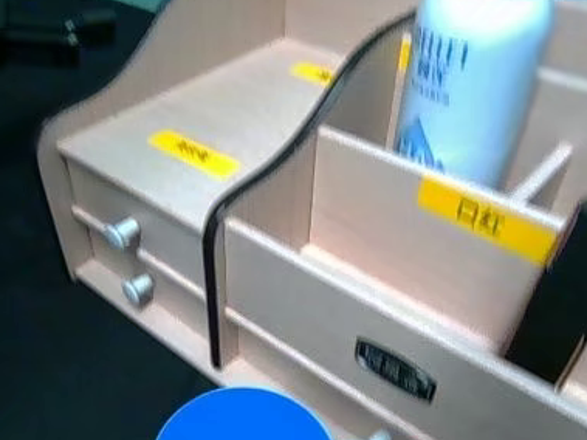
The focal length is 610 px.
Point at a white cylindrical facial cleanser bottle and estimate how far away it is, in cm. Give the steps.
Location: (487, 10)
Edges: (419, 12), (543, 48)
Span in pixels = sqrt((543 - 419)^2 + (48 - 12)^2) = 129 px
True span: about 4.1 cm
Distance from the camera = focal length * true span / span in pixels = 610 * 4.1 / 129 = 19.4 cm
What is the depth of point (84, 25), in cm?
32.2
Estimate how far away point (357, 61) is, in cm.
25.1
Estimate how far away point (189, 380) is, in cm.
28.6
